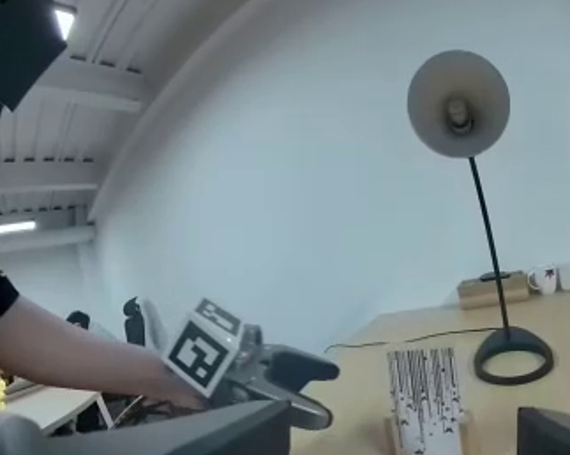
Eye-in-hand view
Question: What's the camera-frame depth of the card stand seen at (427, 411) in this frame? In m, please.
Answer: Roughly 0.211 meters

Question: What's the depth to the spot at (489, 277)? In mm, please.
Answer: Roughly 645 millimeters

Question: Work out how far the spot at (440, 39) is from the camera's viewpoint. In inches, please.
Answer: Roughly 32.8 inches

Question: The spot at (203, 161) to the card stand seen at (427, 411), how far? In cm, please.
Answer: Roughly 186.5 centimeters

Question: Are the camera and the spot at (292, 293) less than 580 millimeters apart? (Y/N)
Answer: N

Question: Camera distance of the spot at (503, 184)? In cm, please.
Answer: Roughly 68.4 centimeters

